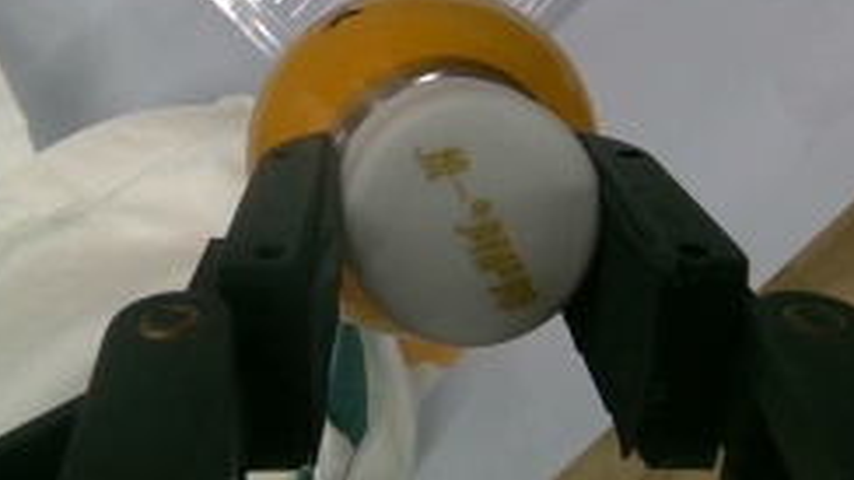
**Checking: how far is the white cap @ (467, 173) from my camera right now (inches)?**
Depth: 3.5 in.

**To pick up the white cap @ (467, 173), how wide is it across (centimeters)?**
It's about 3.0 cm across.

